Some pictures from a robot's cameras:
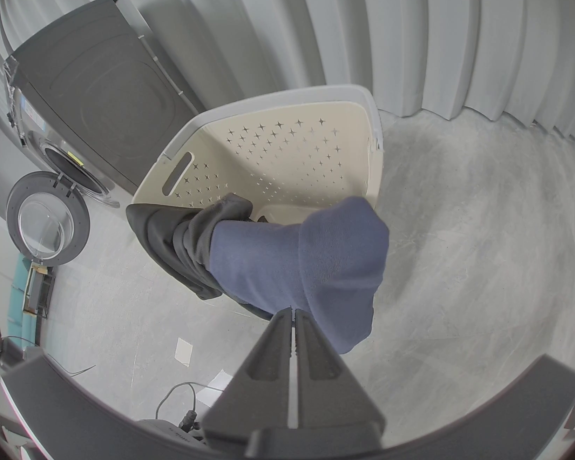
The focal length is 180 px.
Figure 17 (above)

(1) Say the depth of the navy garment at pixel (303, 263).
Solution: 11.4 centimeters
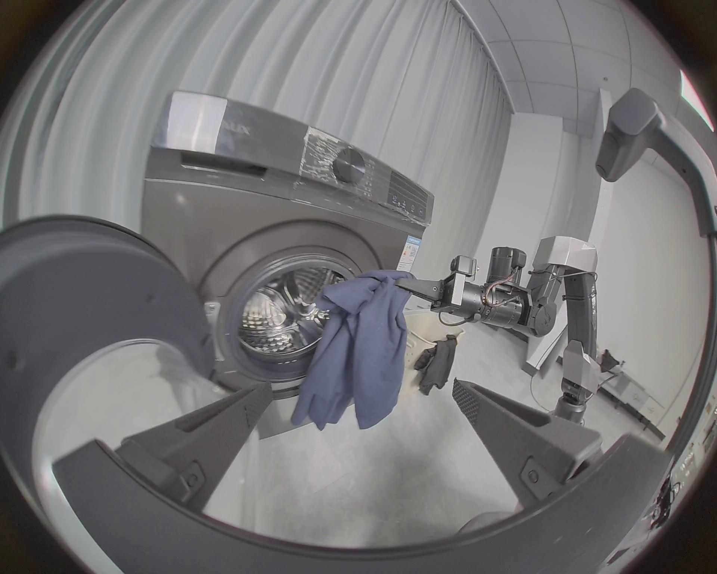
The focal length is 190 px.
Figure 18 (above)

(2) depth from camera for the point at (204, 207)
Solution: 20.9 centimeters
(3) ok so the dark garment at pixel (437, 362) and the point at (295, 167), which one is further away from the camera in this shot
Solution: The dark garment at pixel (437, 362)
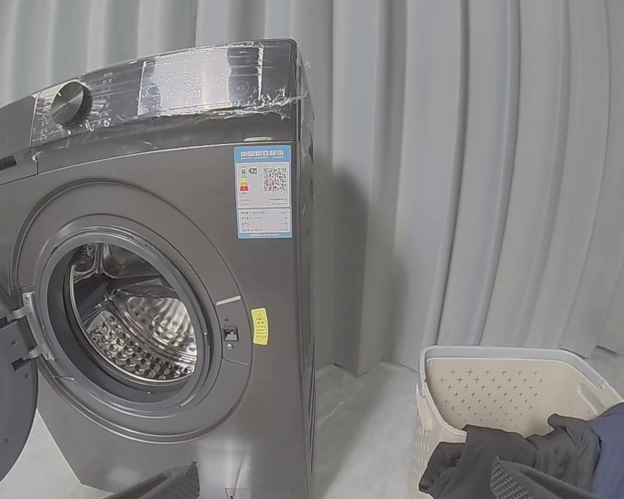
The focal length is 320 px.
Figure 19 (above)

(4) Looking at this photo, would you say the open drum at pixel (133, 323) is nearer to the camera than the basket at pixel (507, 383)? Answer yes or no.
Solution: No
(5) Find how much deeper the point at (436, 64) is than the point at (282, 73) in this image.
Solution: 50.5 centimeters
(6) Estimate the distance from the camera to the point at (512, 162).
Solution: 91.0 centimeters
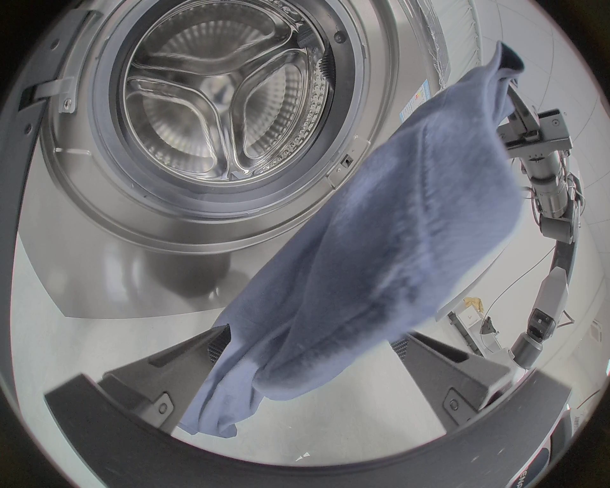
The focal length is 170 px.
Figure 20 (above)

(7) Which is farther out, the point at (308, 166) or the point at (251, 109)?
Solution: The point at (251, 109)
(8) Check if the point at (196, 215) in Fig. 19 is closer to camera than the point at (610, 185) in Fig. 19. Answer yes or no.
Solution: Yes
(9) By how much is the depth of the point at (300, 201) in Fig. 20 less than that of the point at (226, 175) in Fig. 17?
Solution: 16.5 centimeters
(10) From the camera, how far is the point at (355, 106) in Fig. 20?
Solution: 19.1 centimeters
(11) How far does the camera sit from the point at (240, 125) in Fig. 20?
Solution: 36.5 centimeters
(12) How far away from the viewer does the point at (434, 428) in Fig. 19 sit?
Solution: 42.8 centimeters
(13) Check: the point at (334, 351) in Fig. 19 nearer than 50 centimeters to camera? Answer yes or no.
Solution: No
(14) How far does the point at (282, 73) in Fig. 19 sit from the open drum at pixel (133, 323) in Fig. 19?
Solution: 69.1 centimeters
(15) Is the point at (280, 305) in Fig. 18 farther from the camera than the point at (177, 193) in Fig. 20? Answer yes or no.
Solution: Yes
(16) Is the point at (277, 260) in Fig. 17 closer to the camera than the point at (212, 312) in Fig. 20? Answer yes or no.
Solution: Yes
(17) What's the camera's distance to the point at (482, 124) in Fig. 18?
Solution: 132.2 centimeters
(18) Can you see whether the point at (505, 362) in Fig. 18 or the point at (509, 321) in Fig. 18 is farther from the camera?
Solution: The point at (505, 362) in Fig. 18
